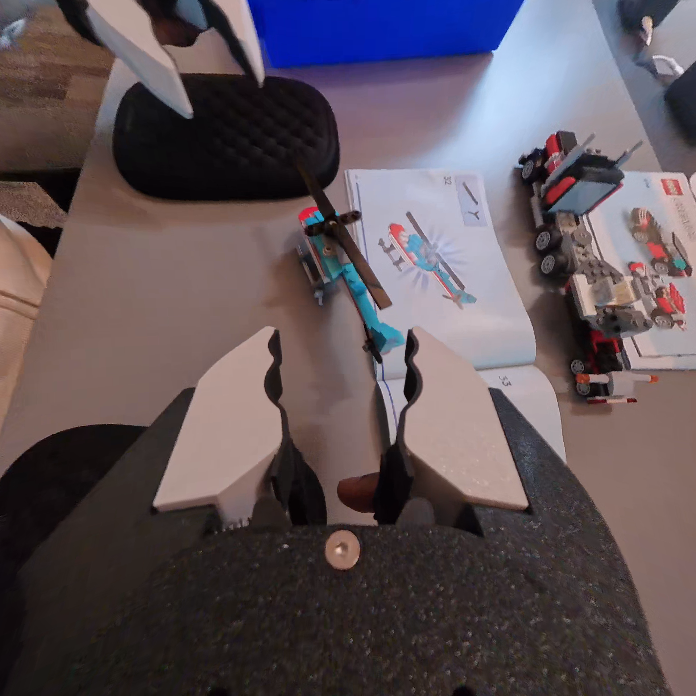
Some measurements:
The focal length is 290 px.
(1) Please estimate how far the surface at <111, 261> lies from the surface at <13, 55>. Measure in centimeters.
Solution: 189.8 cm
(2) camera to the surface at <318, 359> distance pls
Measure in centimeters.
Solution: 21.5 cm
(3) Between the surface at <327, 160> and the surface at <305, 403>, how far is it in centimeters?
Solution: 20.5 cm
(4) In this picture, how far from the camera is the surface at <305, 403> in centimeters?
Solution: 20.5 cm
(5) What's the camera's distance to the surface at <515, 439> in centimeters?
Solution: 7.5 cm
